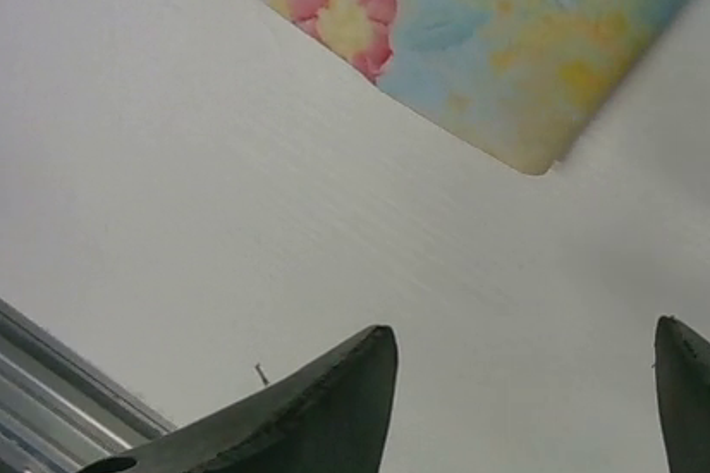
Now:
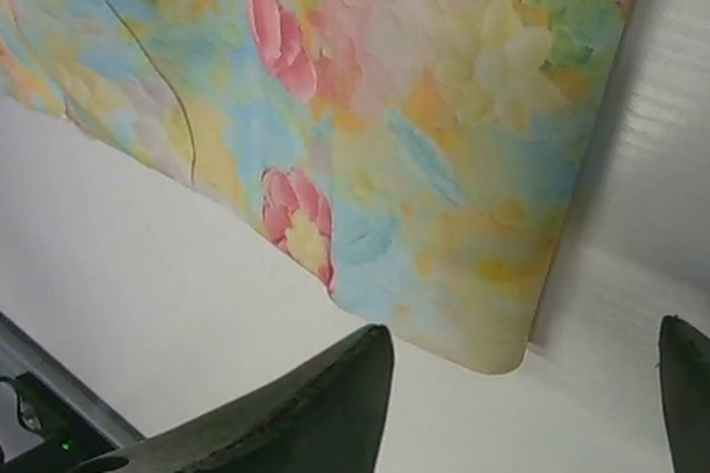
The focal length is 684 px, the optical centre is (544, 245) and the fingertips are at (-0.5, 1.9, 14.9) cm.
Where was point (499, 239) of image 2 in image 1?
[593, 48]
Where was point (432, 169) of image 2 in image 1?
out of view
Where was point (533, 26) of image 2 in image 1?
out of view
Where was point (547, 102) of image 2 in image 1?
out of view
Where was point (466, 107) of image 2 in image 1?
out of view
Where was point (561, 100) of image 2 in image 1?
out of view
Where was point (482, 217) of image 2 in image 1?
[587, 25]
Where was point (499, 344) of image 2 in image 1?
[544, 146]
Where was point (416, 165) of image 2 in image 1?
out of view
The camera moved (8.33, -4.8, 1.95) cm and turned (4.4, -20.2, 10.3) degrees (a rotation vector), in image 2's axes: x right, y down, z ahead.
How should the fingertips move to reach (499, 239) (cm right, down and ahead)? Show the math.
Same point in image 1: (593, 48)
Lens distortion: small
With the camera's turn undone = (593, 48) rotated by (-4.4, 20.2, -10.3) degrees = (812, 62)
Disparity in x = 812 - 499 = 313 px
Pixels from centre = 812 - 544 = 268 px
Depth = (focal length × move right - pixels from centre × move ahead) / disparity = (684 × 8.33 - 268 × 1.95) / 313 = (5697.72 - 522.6) / 313 = 5175.12 / 313 = 16.5 cm
Right of the camera = (x - centre x) × depth / focal length = (499 - 544) × 16.5 / 684 = -1.1 cm
Down from the camera = (y - centre y) × depth / focal length = (239 - 245) × 16.5 / 684 = -0.1 cm
Offset = (right, down, depth) - fingertips = (-1.1, -0.1, 16.5) - (-0.5, 1.9, 14.9) = (-0.6, -2.0, 1.6) cm
If I closed now, would that point be between the fingertips? no
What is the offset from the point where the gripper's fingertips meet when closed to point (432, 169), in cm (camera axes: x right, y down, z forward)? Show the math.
Same point in image 1: out of view, so can't triangulate
Depth by eye ≈ 16.5 cm
Right of the camera = (x - centre x) × depth / focal length = (432 - 544) × 16.5 / 684 = -2.7 cm
Down from the camera = (y - centre y) × depth / focal length = (169 - 245) × 16.5 / 684 = -1.8 cm
Offset = (right, down, depth) - fingertips = (-2.7, -1.8, 16.5) - (-0.5, 1.9, 14.9) = (-2.2, -3.7, 1.6) cm
If I closed now, would that point be between the fingertips? no
